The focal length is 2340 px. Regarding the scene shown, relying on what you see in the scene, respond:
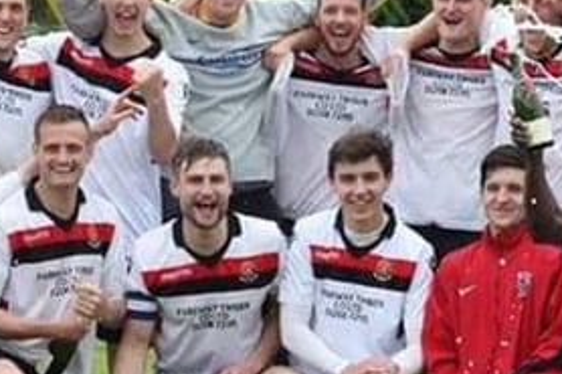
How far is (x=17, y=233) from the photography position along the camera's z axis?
808 cm

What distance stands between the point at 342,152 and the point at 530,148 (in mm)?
654

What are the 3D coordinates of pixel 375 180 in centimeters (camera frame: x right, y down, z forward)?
(32, -2, 802)

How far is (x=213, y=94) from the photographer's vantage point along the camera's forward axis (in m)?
8.82

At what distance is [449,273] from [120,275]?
117cm

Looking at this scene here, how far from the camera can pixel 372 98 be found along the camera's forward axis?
8819mm

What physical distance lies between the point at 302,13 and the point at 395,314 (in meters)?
1.41

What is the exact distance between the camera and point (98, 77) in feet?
28.3

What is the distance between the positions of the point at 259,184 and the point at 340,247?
840 mm

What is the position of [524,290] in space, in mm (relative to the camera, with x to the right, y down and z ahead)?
(811, 343, 7794)

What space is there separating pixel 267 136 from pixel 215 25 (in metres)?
0.47

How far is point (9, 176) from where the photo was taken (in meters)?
8.31

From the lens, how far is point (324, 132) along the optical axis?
8874 millimetres

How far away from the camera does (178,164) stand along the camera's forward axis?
8072 millimetres

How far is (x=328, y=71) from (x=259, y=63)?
0.26 m

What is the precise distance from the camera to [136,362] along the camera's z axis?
8.13 meters

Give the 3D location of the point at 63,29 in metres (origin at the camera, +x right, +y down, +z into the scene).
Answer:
(-0.84, -0.61, 9.03)

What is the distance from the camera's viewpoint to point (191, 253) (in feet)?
26.7
